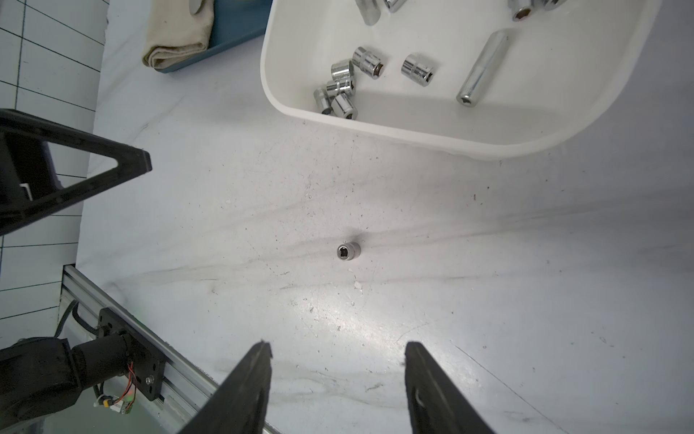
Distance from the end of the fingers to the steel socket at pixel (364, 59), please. Approx. 23.6 centimetres.
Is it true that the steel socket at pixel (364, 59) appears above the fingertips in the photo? Yes.
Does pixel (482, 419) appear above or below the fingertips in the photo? Below.
